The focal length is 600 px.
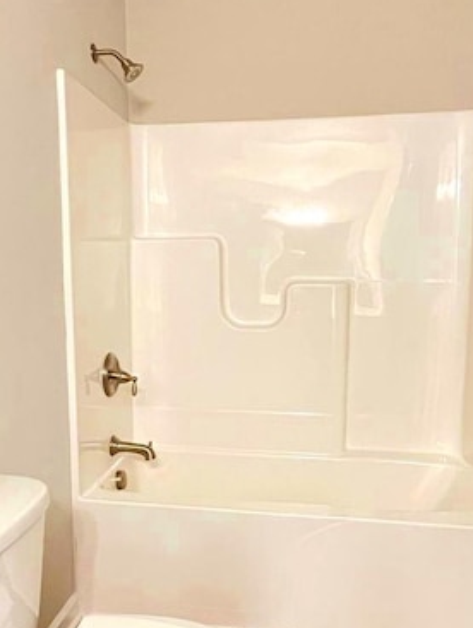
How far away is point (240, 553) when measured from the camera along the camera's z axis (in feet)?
6.38

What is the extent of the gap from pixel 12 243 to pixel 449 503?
1.84 meters

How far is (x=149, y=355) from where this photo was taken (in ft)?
8.68

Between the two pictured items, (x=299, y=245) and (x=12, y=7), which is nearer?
(x=12, y=7)

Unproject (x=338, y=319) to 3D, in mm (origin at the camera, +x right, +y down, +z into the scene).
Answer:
(411, 31, 2559)

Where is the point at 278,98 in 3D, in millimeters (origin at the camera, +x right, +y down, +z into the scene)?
(156, -877, 2552)

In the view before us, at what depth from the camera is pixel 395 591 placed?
1.90 meters

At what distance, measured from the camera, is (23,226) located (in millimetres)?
1596

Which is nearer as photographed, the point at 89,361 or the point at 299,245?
the point at 89,361

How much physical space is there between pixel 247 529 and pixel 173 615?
40 centimetres

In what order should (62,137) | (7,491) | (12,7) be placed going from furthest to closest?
(62,137), (12,7), (7,491)

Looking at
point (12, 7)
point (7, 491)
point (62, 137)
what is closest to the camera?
point (7, 491)

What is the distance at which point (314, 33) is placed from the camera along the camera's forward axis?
249cm

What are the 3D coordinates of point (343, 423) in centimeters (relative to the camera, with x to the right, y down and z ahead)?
(44, 47, 256)

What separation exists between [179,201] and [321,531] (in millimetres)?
1479

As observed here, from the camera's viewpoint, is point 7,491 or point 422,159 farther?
point 422,159

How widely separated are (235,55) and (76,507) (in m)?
1.88

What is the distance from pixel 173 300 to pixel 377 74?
122 cm

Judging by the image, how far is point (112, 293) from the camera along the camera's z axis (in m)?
2.35

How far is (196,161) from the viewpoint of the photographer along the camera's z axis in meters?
2.61

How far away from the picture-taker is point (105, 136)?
89.3 inches

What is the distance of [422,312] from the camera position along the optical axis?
8.30ft

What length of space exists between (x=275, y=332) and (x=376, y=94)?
103cm
